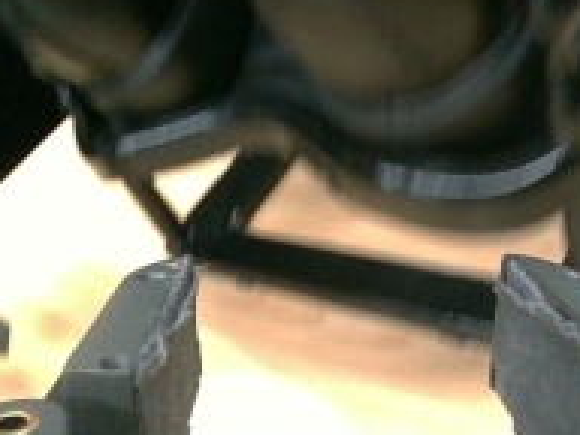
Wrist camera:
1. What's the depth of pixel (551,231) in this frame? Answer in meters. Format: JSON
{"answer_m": 0.298}
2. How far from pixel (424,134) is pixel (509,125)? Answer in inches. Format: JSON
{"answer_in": 0.9}
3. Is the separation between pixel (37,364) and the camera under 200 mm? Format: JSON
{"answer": false}
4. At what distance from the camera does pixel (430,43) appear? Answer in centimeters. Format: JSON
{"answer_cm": 16.4}
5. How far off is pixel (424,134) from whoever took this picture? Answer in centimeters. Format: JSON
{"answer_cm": 18.8}
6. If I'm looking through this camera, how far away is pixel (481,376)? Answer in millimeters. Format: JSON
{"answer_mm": 261}
